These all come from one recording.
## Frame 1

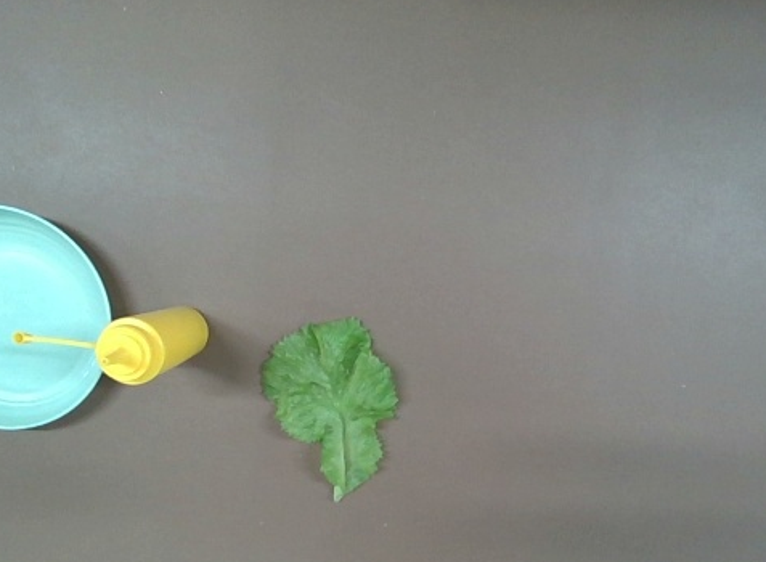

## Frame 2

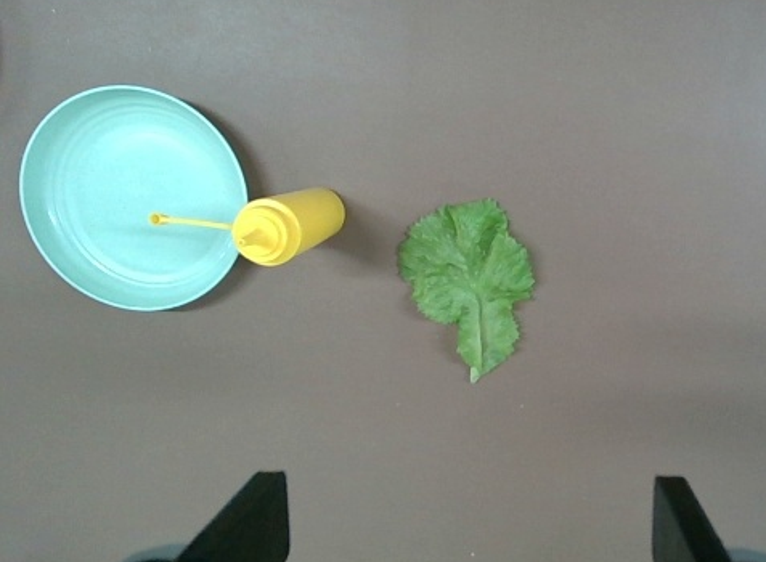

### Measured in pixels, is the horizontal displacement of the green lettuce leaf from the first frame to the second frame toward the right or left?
right

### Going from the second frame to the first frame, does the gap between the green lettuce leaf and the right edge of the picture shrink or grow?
grow

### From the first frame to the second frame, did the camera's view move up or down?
down

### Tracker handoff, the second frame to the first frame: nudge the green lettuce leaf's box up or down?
down

